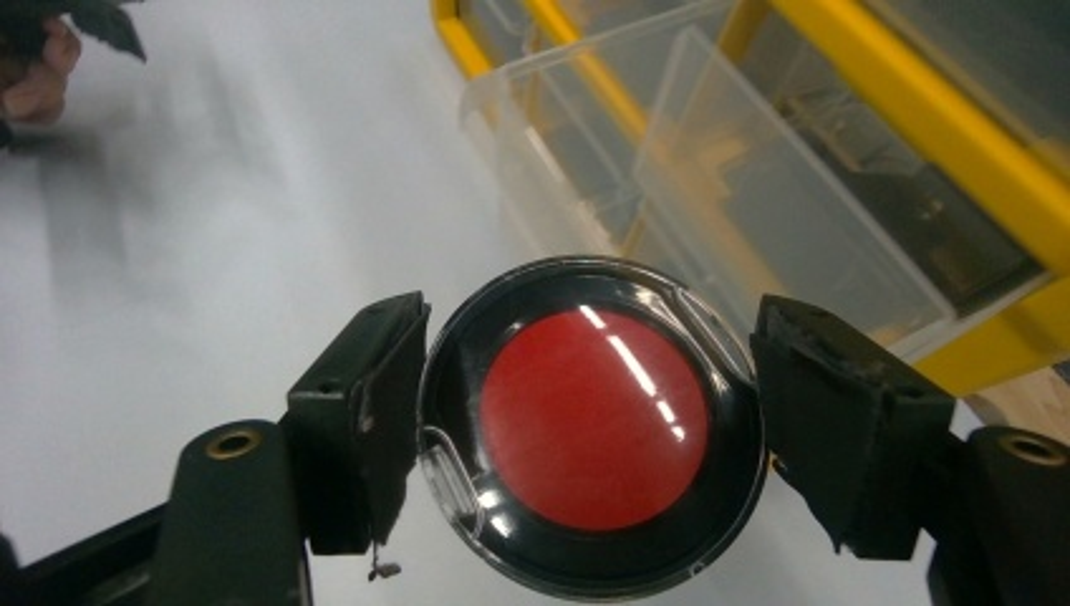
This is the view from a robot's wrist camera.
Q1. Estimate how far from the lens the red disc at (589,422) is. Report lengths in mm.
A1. It's about 81 mm away.

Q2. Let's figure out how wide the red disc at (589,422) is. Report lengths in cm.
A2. Close to 3.4 cm.

